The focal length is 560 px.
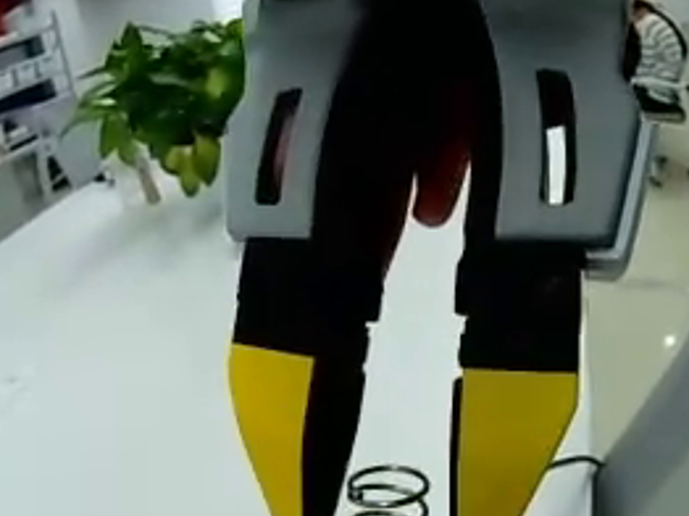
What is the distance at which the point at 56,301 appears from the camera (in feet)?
2.409

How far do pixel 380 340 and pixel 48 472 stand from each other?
0.318 m

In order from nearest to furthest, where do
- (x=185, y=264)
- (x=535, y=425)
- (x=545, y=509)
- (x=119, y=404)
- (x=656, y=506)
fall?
(x=535, y=425) < (x=656, y=506) < (x=545, y=509) < (x=119, y=404) < (x=185, y=264)

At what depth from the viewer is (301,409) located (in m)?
0.103

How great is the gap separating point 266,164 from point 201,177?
721 mm

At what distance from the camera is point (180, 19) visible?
19.987 feet

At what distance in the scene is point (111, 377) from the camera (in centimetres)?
52.0

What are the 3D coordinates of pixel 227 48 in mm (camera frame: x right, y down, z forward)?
(-167, -300, 740)

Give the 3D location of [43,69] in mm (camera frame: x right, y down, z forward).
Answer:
(-3569, -2371, 5695)

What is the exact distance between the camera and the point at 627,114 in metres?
0.089

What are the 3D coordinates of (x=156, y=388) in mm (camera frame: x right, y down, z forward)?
(-176, 115, 486)

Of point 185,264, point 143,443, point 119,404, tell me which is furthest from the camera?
point 185,264

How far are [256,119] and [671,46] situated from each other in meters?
2.897

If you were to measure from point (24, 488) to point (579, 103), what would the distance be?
1.606ft

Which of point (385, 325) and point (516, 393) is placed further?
point (385, 325)

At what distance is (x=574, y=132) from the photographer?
0.093 metres

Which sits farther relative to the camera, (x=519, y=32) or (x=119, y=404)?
(x=119, y=404)

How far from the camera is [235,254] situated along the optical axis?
2.391ft

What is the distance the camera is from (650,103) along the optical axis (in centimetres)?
242.7

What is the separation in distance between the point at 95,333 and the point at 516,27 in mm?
625

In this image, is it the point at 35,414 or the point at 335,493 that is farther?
the point at 35,414

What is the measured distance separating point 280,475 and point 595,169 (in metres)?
0.083

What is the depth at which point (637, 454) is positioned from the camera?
28.1 cm
